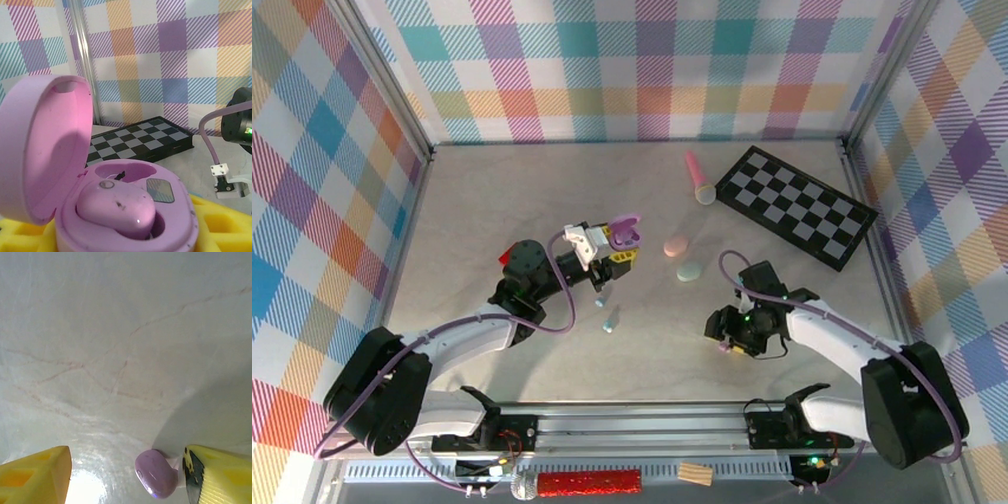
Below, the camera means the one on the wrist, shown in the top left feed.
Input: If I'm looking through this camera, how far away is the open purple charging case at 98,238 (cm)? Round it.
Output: 5 cm.
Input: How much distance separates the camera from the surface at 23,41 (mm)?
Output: 594 mm.
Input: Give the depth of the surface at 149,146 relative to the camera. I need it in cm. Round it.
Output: 55 cm.
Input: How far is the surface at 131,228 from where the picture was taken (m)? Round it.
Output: 0.05 m.
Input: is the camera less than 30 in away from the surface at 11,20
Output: Yes.
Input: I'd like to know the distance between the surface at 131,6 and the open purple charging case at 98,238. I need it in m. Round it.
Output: 0.74 m.
